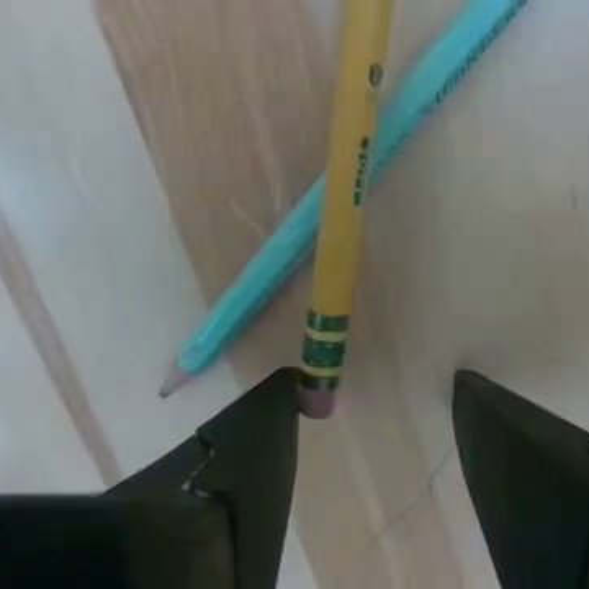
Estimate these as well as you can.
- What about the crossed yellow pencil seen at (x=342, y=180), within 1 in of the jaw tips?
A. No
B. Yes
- A. No
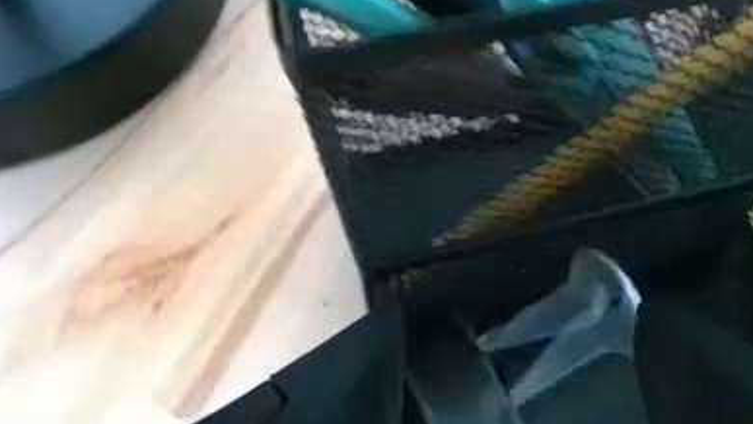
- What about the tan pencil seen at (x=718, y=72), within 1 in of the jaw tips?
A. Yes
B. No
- B. No
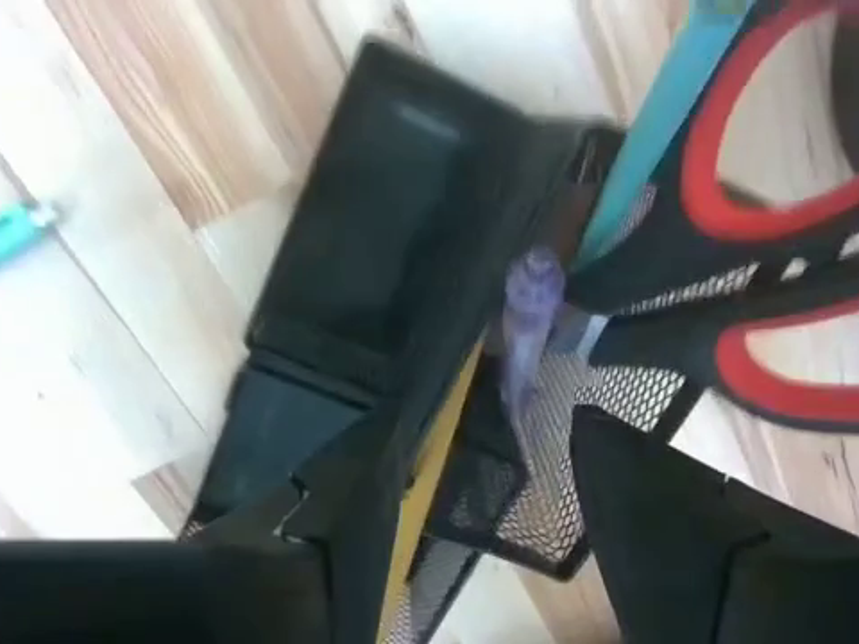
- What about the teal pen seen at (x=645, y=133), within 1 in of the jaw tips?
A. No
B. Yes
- A. No
